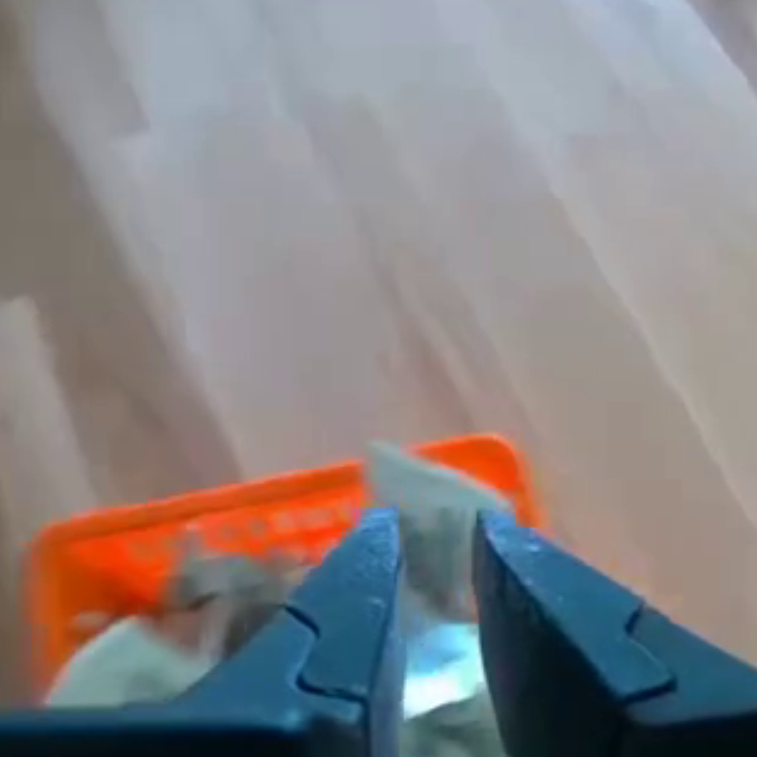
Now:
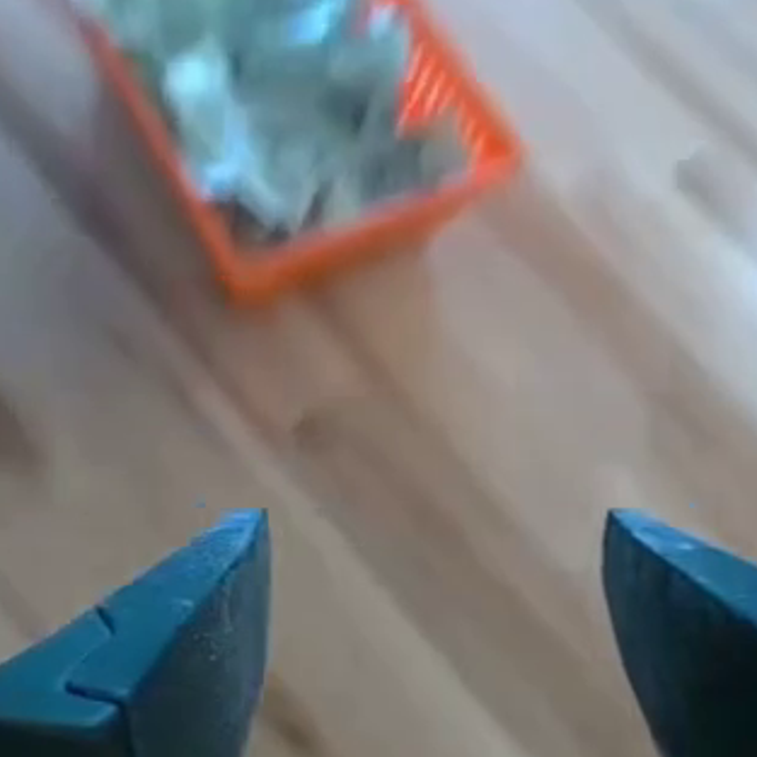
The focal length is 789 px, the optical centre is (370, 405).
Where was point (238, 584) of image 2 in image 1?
on the gripper
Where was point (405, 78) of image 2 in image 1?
out of view
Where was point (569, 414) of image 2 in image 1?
out of view
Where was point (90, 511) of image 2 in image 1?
out of view
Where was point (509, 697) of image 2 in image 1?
out of view
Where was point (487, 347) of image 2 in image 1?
out of view
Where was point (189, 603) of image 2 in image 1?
on the gripper
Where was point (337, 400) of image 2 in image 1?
out of view
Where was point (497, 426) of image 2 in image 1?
out of view
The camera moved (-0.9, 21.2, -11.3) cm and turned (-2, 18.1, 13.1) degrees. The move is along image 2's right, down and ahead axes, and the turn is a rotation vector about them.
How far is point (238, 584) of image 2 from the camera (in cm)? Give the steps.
In image 1: it moves with the camera, so can't triangulate
Estimated depth ≈ 8.7 cm
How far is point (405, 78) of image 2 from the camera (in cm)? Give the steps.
In image 1: out of view, so can't triangulate
Estimated depth ≈ 27.9 cm
